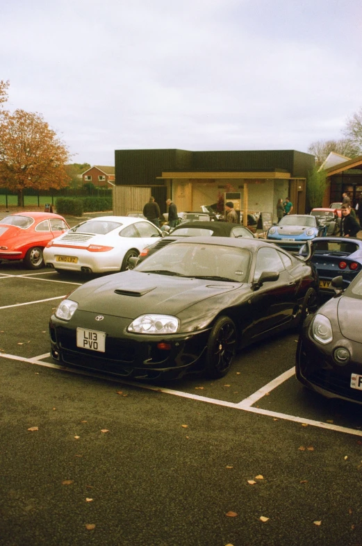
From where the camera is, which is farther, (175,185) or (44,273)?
(175,185)

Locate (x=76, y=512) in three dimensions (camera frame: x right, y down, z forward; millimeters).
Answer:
(-588, 1351, 3203)

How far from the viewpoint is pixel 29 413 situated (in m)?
4.65

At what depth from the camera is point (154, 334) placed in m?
5.20

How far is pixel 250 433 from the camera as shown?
4.40m

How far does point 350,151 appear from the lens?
68.9 meters

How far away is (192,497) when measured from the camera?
11.2 ft

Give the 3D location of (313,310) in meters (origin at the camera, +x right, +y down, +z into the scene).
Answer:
(1.94, 0.54, 8.29)

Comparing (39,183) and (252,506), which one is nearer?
(252,506)

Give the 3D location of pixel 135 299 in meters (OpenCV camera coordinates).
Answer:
(-0.45, 0.26, 5.61)

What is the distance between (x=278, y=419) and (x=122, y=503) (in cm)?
185

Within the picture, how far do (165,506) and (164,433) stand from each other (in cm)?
106

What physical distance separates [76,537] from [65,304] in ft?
10.2

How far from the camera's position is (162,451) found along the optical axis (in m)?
4.03

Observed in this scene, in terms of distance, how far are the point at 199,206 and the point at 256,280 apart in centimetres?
3337

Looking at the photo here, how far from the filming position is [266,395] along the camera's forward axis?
5.34 metres

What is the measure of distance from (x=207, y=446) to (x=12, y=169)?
40212 mm

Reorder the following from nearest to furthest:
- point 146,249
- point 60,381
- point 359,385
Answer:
point 359,385 < point 60,381 < point 146,249

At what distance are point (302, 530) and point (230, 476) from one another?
68 cm

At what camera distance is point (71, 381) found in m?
5.51

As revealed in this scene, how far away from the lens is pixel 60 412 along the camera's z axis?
4707 millimetres

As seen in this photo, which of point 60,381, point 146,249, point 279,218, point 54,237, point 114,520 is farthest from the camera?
point 279,218

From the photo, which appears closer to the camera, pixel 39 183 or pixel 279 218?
pixel 279 218
